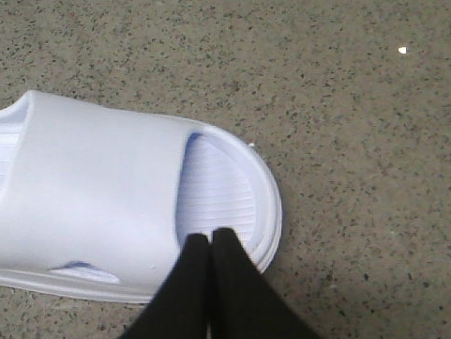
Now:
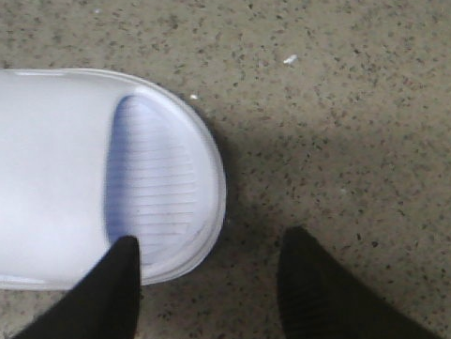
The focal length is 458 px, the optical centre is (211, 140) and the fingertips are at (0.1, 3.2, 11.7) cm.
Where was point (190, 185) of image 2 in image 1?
[249, 209]
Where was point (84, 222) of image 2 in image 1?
[159, 223]
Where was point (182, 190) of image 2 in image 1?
[241, 213]
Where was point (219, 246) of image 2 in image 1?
[273, 274]
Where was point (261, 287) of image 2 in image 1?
[313, 317]
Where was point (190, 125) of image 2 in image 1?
[250, 157]
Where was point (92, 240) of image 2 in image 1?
[164, 239]
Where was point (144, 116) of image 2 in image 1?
[210, 153]
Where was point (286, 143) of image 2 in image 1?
[336, 187]
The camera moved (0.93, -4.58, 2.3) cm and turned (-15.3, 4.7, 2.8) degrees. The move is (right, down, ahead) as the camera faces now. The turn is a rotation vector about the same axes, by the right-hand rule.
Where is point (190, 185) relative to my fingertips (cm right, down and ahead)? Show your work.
In image 1: (249, 209)
Lens distortion: small
Without the rotation = (249, 209) rotated by (15.3, -4.7, -2.8) degrees = (211, 85)
Parallax in y = 85 - 185 = -100 px
Pixels from centre = 85 - 140 = -55 px
Depth = (focal length * move down - pixels from centre * move ahead) / parallax = (458 * (-4.58) - (-55) * 2.3) / (-100) = (-2097.64 - (-126.5)) / (-100) = -1971.14 / (-100) = 19.7 cm
Right of the camera = (x - centre x) * depth / focal length = (190 - 211) * 19.7 / 458 = -0.9 cm
Down from the camera = (y - centre y) * depth / focal length = (185 - 140) * 19.7 / 458 = 1.9 cm
Offset = (right, down, depth) - fingertips = (-0.9, 1.9, 19.7) - (0.1, 3.2, 11.7) = (-1.0, -1.3, 8.0) cm
Between the fingers? no
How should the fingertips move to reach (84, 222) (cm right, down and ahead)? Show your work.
In image 1: (159, 223)
Lens distortion: small
Without the rotation = (159, 223) rotated by (15.3, -4.7, -2.8) degrees = (122, 103)
Parallax in y = 103 - 222 = -119 px
Pixels from centre = 103 - 140 = -37 px
Depth = (focal length * move down - pixels from centre * move ahead) / parallax = (458 * (-4.58) - (-37) * 2.3) / (-119) = (-2097.64 - (-85.1)) / (-119) = -2012.54 / (-119) = 16.9 cm
Right of the camera = (x - centre x) * depth / focal length = (84 - 211) * 16.9 / 458 = -4.7 cm
Down from the camera = (y - centre y) * depth / focal length = (222 - 140) * 16.9 / 458 = 3.0 cm
Offset = (right, down, depth) - fingertips = (-4.7, 3.0, 16.9) - (0.1, 3.2, 11.7) = (-4.8, -0.2, 5.2) cm
Between the fingers? no
